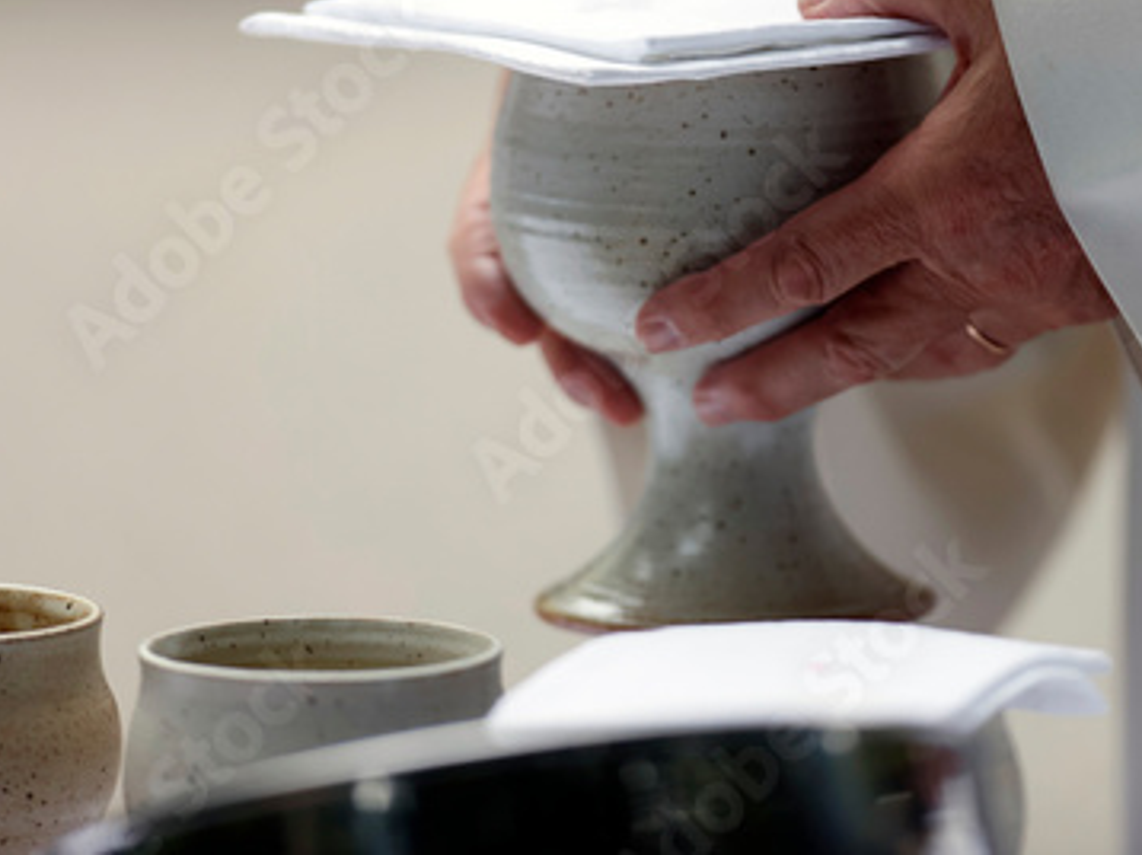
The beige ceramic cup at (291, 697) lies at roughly 806 millimetres from the camera.
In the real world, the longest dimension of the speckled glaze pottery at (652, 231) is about 157 millimetres.
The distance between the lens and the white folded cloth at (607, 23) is 965 millimetres.
